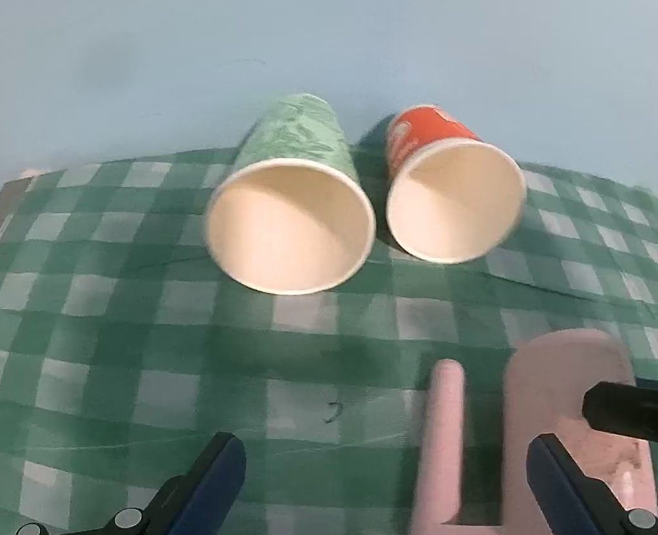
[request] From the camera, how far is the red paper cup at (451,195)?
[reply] Around 0.27 m
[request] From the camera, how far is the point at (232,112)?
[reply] Around 0.30 m
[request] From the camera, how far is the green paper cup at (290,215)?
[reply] Around 0.25 m
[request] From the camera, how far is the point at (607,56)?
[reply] Around 0.25 m
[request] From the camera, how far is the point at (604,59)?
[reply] Around 0.26 m
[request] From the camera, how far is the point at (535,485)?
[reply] Around 0.09 m
